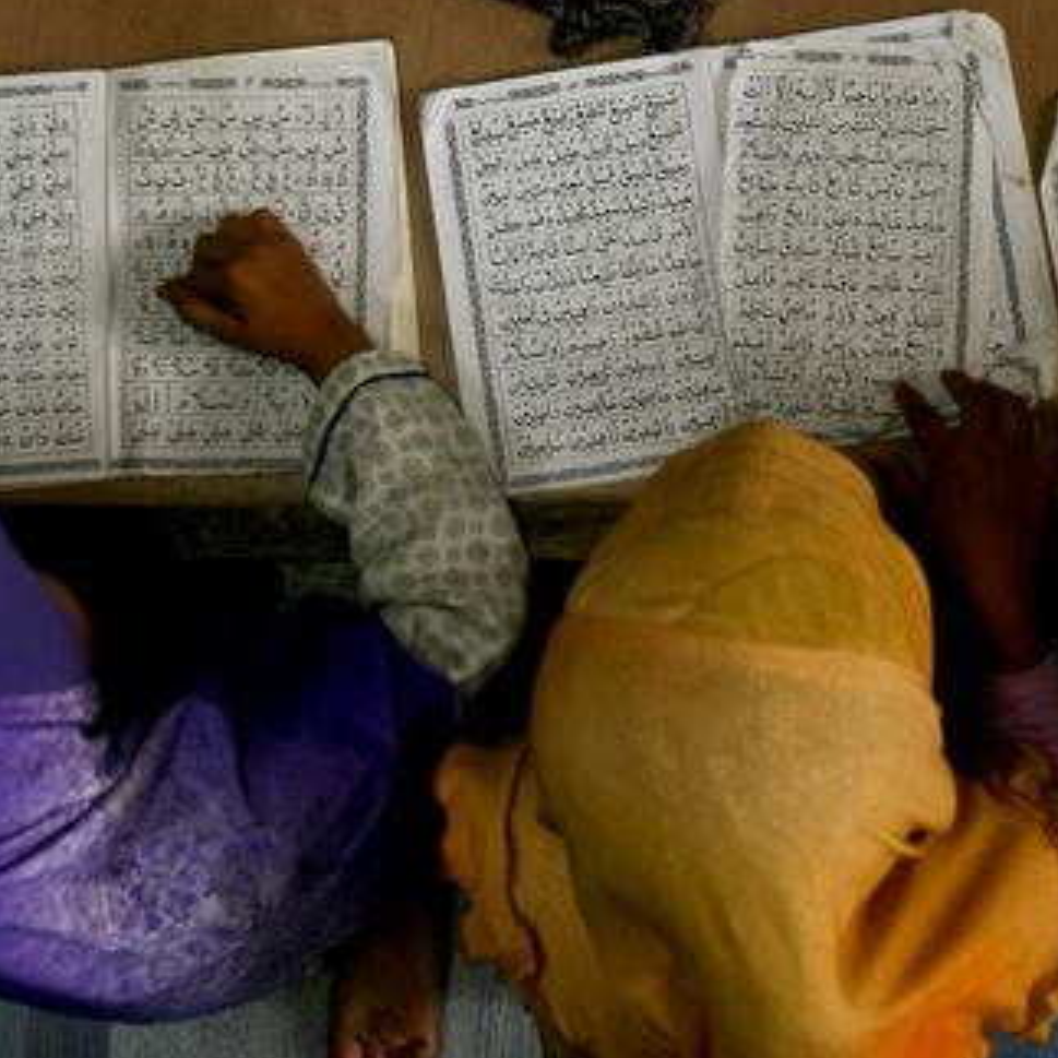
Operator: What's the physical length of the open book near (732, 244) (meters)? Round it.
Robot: around 0.35 m
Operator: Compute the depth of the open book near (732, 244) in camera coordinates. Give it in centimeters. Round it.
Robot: around 136 cm
